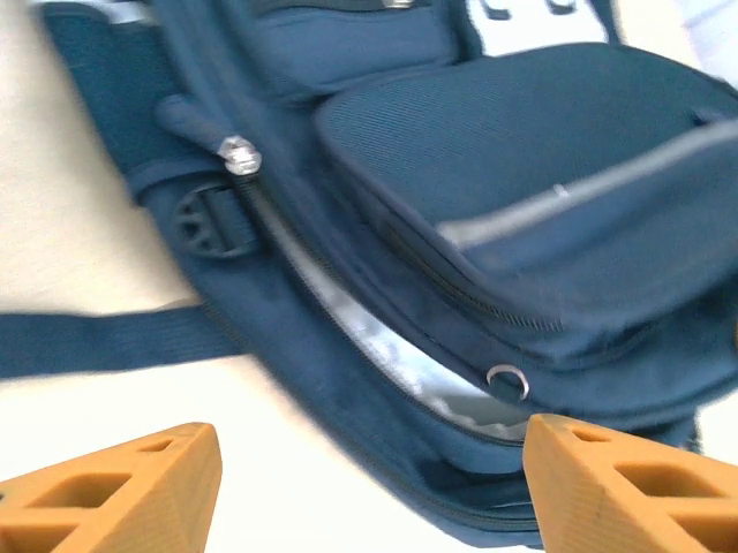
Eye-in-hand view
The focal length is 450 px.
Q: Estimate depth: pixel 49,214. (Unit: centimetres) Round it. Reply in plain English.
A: Along the camera's viewing axis, pixel 49,214 is 18 centimetres out.
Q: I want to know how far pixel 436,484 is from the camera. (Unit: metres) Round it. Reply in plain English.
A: The estimated depth of pixel 436,484 from the camera is 0.20 metres.
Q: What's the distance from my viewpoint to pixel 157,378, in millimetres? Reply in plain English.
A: Relative to the camera, pixel 157,378 sits at a depth of 188 millimetres.
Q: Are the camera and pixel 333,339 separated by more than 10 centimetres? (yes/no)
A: Yes.
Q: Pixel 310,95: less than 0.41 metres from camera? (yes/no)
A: Yes.
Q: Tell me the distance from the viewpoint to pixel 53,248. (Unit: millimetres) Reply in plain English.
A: Pixel 53,248 has a depth from the camera of 180 millimetres.
